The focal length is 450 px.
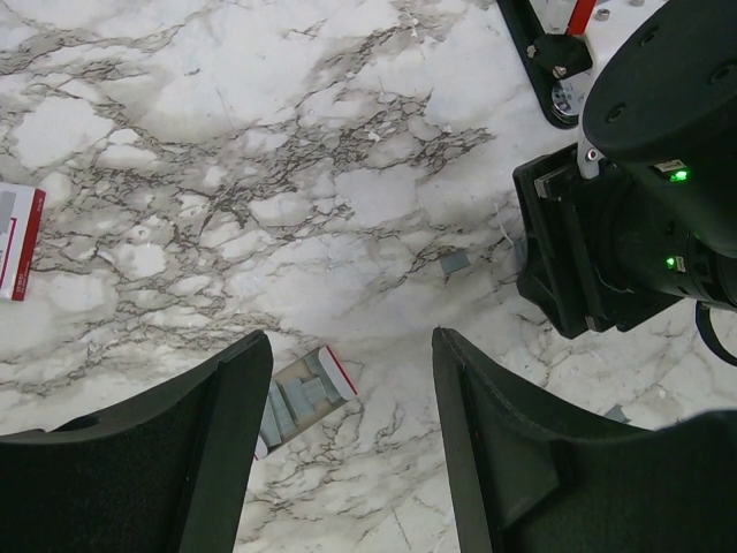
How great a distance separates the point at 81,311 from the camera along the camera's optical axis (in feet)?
0.906

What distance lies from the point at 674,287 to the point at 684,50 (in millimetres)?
110

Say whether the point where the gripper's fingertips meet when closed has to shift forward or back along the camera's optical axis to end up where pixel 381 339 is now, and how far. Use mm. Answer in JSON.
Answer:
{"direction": "forward", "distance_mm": 158}

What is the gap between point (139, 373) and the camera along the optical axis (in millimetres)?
279

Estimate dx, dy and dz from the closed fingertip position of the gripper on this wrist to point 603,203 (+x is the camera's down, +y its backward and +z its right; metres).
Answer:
(-0.056, -0.062, 0.116)

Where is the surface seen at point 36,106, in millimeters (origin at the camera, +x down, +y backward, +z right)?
(-111, -281, -212)

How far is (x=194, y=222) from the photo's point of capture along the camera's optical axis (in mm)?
292

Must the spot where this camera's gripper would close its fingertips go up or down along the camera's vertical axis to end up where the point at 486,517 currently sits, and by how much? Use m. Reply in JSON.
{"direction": "down", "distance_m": 0.026}

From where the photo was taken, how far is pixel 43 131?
0.920 ft

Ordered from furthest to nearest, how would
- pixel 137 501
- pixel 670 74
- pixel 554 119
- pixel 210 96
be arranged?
pixel 554 119, pixel 210 96, pixel 670 74, pixel 137 501

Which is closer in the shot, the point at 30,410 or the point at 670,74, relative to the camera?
the point at 670,74

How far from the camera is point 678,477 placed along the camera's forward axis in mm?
38

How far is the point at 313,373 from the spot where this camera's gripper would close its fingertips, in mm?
155

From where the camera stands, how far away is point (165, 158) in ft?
0.957

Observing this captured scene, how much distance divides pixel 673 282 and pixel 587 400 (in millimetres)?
169

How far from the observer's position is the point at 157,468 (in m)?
0.069

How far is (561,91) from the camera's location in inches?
13.29

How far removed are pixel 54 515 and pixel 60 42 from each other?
0.338 m

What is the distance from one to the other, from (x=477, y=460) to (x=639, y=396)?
31.0 centimetres

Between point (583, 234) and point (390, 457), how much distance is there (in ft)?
0.616

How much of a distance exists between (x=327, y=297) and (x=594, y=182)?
173 mm

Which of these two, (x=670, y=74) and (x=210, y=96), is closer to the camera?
(x=670, y=74)

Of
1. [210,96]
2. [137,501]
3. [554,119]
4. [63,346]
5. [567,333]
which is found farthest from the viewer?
[554,119]

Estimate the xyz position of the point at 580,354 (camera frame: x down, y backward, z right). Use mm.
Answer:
(53, -332, 154)

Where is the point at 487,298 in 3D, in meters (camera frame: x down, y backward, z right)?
(0.012, -0.323, 0.082)

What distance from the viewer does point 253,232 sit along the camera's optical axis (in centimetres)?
29.8

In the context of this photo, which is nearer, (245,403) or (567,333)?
(245,403)
